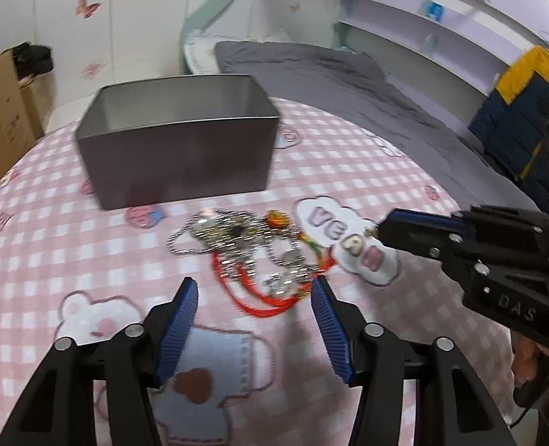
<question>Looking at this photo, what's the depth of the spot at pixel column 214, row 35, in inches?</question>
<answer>42.6</answer>
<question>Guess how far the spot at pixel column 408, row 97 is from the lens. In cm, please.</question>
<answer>132.9</answer>
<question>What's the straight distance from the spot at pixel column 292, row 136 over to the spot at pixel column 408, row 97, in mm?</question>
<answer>1522</answer>
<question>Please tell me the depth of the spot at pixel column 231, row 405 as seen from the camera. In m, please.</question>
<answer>0.105</answer>
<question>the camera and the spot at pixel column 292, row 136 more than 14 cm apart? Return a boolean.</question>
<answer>True</answer>
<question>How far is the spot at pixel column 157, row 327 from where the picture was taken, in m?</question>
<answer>0.077</answer>
